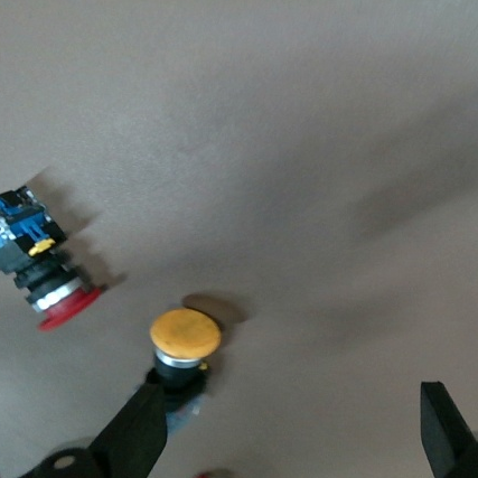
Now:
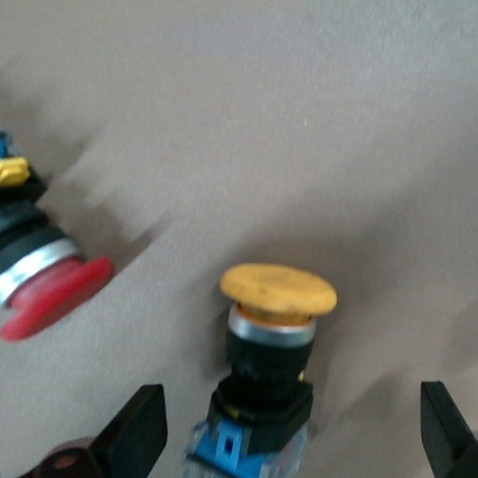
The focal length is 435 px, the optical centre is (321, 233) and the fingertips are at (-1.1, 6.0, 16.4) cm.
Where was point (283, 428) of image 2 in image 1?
[180, 401]
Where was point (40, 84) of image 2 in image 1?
[64, 183]
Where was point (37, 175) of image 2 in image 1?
[61, 232]
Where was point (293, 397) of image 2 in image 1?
[189, 386]
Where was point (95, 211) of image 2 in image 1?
[94, 256]
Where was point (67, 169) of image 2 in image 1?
[78, 231]
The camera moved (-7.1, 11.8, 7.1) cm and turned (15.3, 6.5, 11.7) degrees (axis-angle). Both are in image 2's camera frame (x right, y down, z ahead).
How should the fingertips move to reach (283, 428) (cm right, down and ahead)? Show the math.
Same point in image 1: (180, 401)
Lens distortion: small
Without the rotation = (180, 401) rotated by (-15.3, -6.5, -11.7) degrees = (153, 604)
Shift in y = 604 - 428 = 176 px
Pixels from centre = 604 - 233 = 371 px
Depth = (focal length · move down - pixels from centre · move ahead) / shift = (435 · 11.8 - 371 · 7.1) / 176 = (5133 - 2634.1) / 176 = 2498.9 / 176 = 14.2 cm
Right of the camera = (x - centre x) · depth / focal length = (283 - 321) · 14.2 / 435 = -1.2 cm
Down from the camera = (y - centre y) · depth / focal length = (428 - 233) · 14.2 / 435 = 6.4 cm
From the fingertips = (right, down, depth) - fingertips = (-1.2, 6.4, 14.2) - (-1.1, 6.0, 16.4) = (-0.1, 0.4, -2.2) cm
Between the fingers? yes
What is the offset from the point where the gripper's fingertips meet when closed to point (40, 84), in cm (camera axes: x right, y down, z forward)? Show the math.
Same point in image 1: (64, 183)
Lens distortion: small
Without the rotation = (64, 183) rotated by (-15.3, -6.5, -11.7) degrees = (-7, 364)
Shift in y = 364 - 84 = 280 px
Pixels from centre = 364 - 233 = 131 px
Depth = (focal length · move down - pixels from centre · move ahead) / shift = (435 · 11.8 - 131 · 7.1) / 280 = (5133 - 930.1) / 280 = 4202.9 / 280 = 15.0 cm
Right of the camera = (x - centre x) · depth / focal length = (40 - 321) · 15.0 / 435 = -9.7 cm
Down from the camera = (y - centre y) · depth / focal length = (84 - 233) · 15.0 / 435 = -5.1 cm
From the fingertips = (right, down, depth) - fingertips = (-9.7, -5.1, 15.0) - (-1.1, 6.0, 16.4) = (-8.6, -11.1, -1.4) cm
Between the fingers? no
